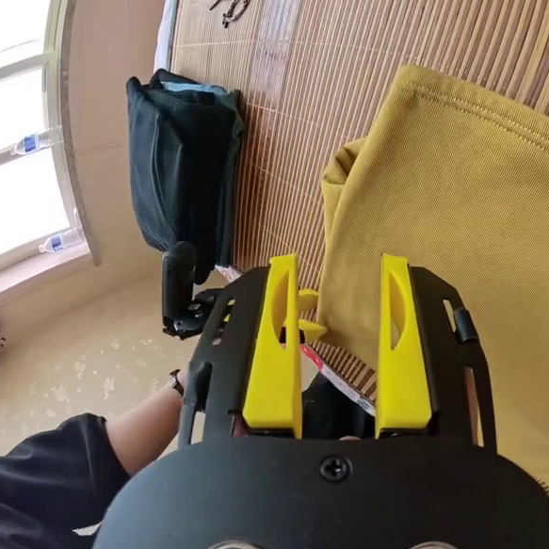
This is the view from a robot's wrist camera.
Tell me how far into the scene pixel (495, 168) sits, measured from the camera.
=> 13.0 cm from the camera.
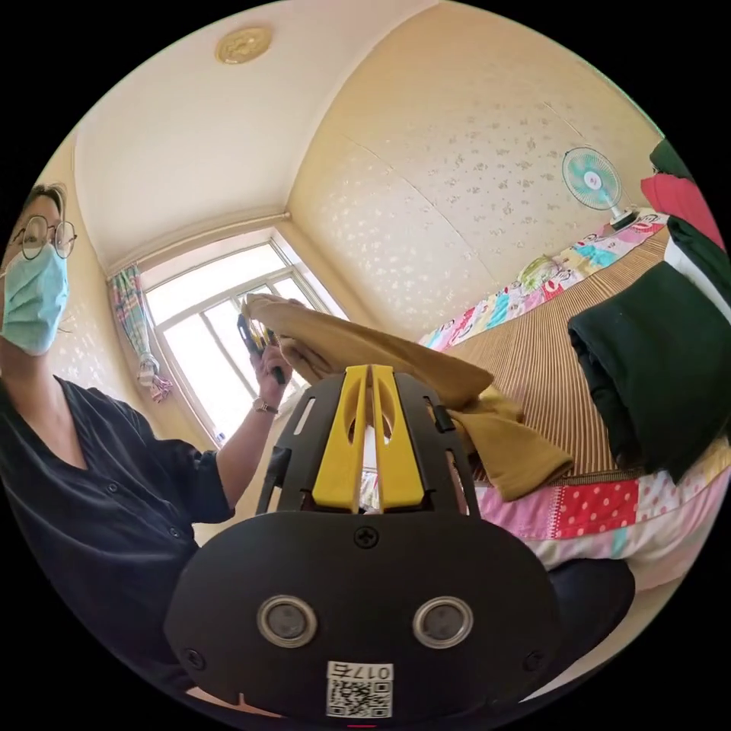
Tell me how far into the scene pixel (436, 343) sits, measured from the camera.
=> 162.4 cm from the camera.
